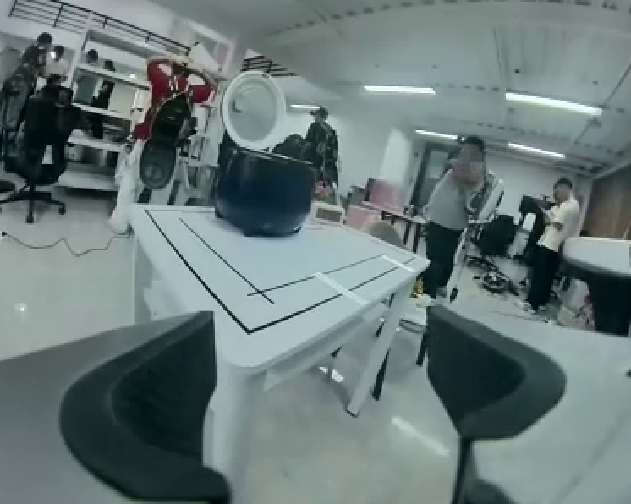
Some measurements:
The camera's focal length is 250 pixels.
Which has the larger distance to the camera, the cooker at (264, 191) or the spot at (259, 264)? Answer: The cooker at (264, 191) is further away.
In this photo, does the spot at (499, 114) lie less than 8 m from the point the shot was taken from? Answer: yes
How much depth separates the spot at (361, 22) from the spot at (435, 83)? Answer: About 1.16 m further away.
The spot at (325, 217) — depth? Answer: The depth is 1.02 m.
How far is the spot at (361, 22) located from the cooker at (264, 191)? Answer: It's about 3.10 m.
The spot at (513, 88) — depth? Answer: It's roughly 2.64 m from the lens.
